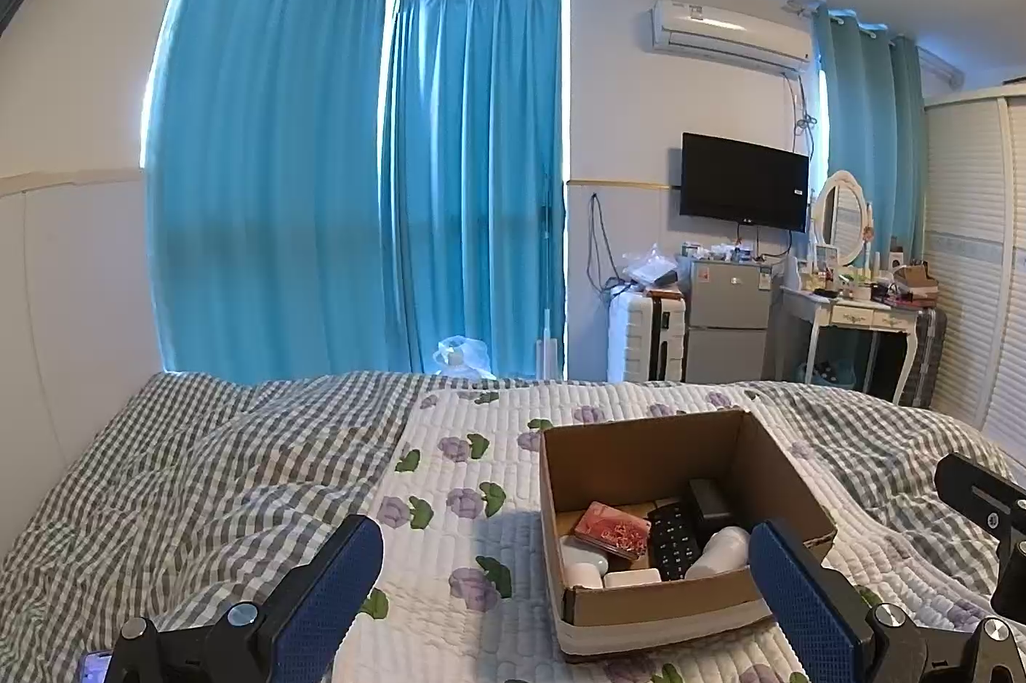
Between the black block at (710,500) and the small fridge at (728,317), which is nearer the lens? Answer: black block
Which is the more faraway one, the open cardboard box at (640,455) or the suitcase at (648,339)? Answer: suitcase
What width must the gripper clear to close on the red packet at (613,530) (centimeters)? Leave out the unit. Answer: 6.9
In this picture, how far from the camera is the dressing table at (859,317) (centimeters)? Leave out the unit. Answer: 174.1
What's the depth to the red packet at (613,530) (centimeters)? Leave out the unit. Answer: 40.4
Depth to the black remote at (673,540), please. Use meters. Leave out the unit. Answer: 0.403
